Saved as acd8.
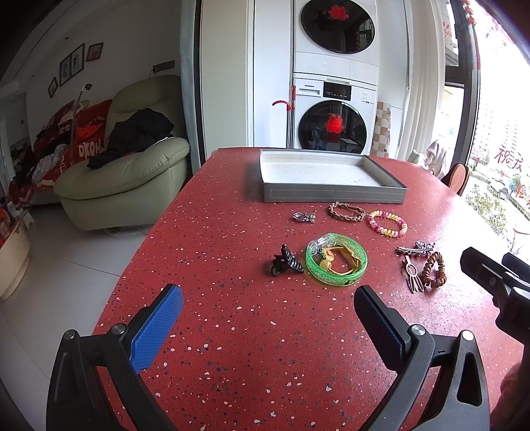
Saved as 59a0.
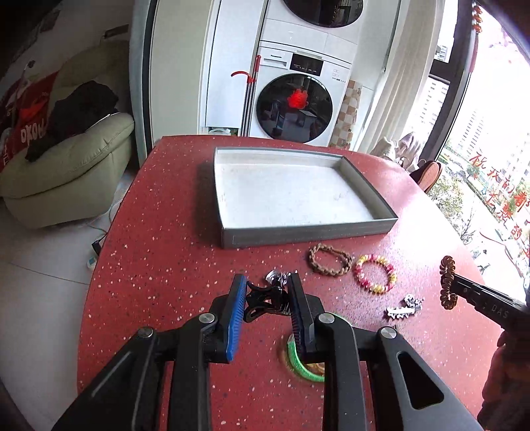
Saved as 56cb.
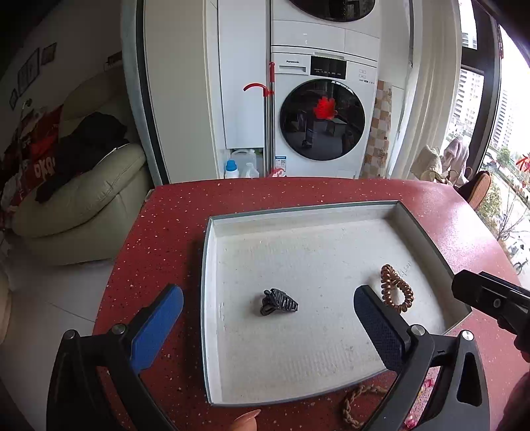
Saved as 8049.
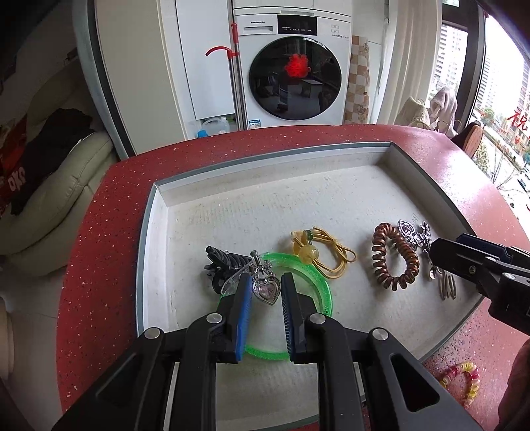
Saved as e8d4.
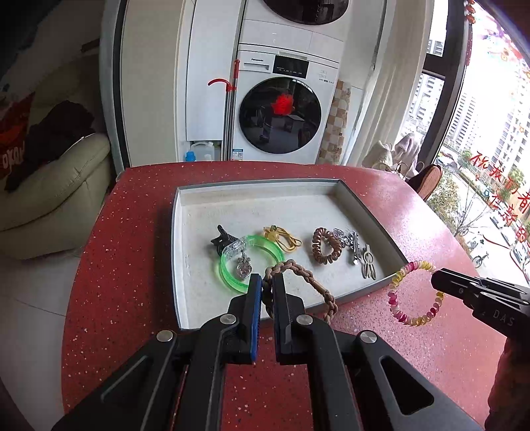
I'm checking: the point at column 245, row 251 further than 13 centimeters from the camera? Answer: Yes
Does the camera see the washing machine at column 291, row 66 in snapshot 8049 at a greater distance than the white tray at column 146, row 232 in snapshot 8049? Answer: Yes
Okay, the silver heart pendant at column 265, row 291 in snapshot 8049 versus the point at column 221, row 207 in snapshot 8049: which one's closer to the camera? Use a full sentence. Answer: Out of the silver heart pendant at column 265, row 291 in snapshot 8049 and the point at column 221, row 207 in snapshot 8049, closest to the camera is the silver heart pendant at column 265, row 291 in snapshot 8049.
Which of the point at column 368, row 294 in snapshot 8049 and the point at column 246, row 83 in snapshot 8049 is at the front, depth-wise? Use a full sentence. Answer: Comparing the point at column 368, row 294 in snapshot 8049 with the point at column 246, row 83 in snapshot 8049, the nearer to the camera is the point at column 368, row 294 in snapshot 8049.
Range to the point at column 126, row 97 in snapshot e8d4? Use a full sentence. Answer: The camera is separated from the point at column 126, row 97 in snapshot e8d4 by 58.3 centimeters.
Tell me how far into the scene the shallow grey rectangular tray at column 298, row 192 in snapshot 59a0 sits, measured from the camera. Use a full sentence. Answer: The shallow grey rectangular tray at column 298, row 192 in snapshot 59a0 sits 35.3 centimeters from the camera.
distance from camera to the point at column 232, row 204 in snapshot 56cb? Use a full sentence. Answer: The point at column 232, row 204 in snapshot 56cb is at a depth of 33.4 centimeters.
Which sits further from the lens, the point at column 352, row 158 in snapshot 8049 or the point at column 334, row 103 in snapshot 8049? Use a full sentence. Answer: Comparing the point at column 352, row 158 in snapshot 8049 and the point at column 334, row 103 in snapshot 8049, the more distant object is the point at column 334, row 103 in snapshot 8049.
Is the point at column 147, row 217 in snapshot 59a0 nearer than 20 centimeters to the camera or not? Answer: No
